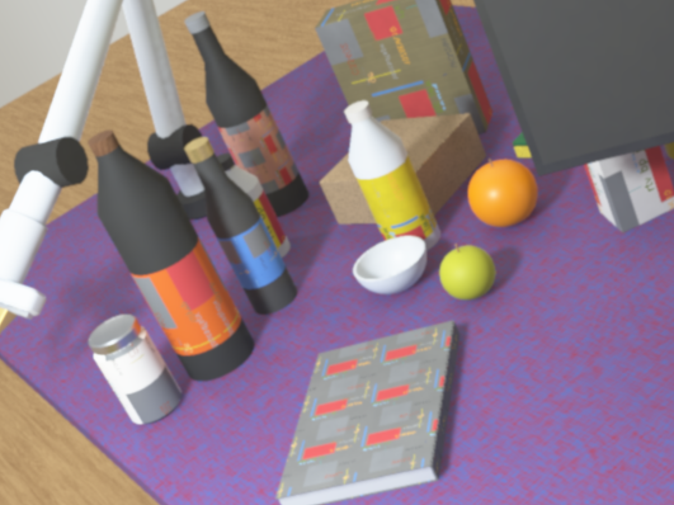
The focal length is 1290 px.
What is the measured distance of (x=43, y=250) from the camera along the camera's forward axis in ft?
6.843

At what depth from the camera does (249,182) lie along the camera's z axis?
5.513 feet

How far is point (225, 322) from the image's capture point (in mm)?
1499

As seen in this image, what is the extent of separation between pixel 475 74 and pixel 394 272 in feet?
1.289

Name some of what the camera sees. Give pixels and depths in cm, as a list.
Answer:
- bowl (390, 264): 155.9 cm
- bottle (169, 263): 144.6 cm

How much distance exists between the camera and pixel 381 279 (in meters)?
1.482

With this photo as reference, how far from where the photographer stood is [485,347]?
1347mm

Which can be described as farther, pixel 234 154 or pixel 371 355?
pixel 234 154

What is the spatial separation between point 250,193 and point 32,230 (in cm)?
29.9

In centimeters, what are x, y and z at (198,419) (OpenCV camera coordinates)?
(-15.6, 18.8, 145.6)

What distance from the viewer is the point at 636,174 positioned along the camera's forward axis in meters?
1.402

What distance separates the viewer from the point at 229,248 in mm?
1560

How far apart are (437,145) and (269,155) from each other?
261mm

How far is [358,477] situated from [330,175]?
590 millimetres

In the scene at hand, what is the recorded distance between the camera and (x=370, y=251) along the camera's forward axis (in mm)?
1554

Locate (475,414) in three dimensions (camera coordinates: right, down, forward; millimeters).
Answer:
(136, 159, 1255)
